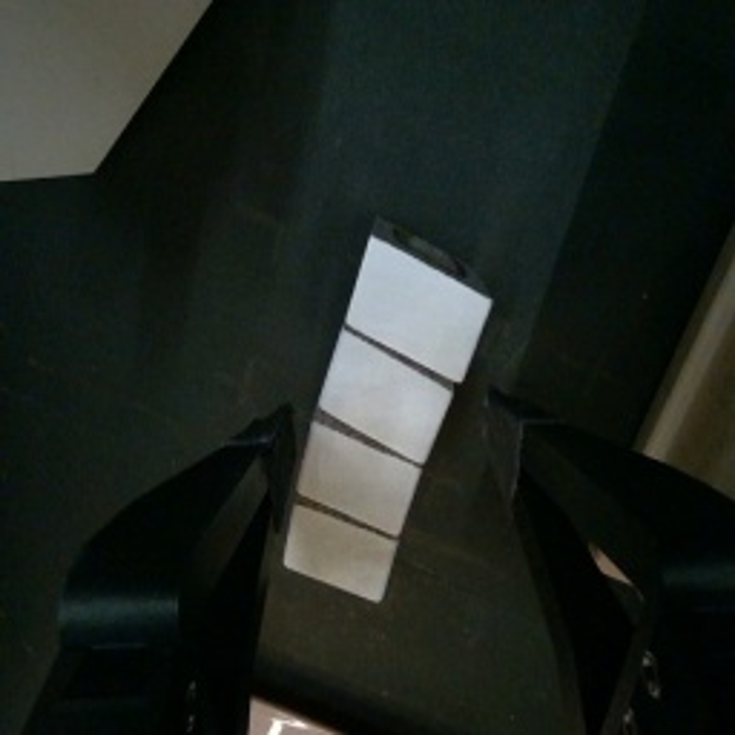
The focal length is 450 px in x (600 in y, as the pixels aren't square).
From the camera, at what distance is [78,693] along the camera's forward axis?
6.8 centimetres

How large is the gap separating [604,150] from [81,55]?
15.7 cm

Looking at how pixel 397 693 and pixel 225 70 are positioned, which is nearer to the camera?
pixel 225 70

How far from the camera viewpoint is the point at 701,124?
14.6cm

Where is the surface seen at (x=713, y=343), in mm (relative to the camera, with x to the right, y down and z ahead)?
(118, -6, 153)

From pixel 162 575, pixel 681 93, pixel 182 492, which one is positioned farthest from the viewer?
pixel 681 93

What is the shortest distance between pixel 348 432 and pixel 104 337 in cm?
11.3

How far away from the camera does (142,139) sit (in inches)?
6.45

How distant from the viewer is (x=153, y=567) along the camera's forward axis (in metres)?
0.073

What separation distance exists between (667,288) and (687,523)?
0.109 metres

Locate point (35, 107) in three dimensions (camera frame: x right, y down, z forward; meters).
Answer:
(-0.085, -0.049, 0.114)

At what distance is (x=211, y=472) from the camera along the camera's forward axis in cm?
10.0

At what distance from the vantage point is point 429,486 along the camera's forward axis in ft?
0.623

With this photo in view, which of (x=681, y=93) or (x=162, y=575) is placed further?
(x=681, y=93)

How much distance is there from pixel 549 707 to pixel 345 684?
0.098 m

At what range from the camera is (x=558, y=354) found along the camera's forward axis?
0.558 ft

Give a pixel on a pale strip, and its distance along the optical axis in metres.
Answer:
(389, 420), 0.143 metres

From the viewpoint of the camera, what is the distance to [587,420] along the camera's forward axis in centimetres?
17.6
